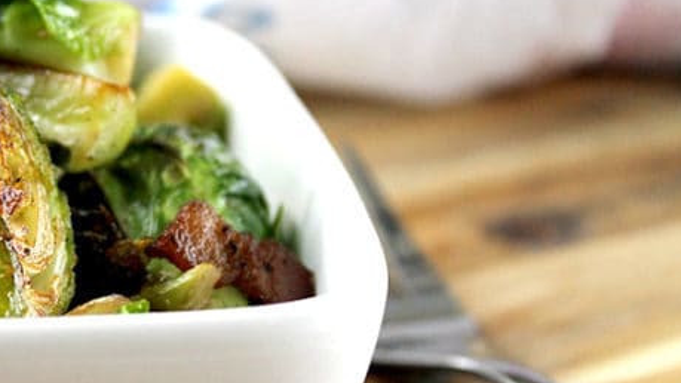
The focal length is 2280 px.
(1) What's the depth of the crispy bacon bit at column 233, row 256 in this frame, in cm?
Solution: 27cm
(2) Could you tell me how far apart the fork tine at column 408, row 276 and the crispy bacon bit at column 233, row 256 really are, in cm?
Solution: 9cm
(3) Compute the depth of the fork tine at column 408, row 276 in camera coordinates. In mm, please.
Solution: 350mm
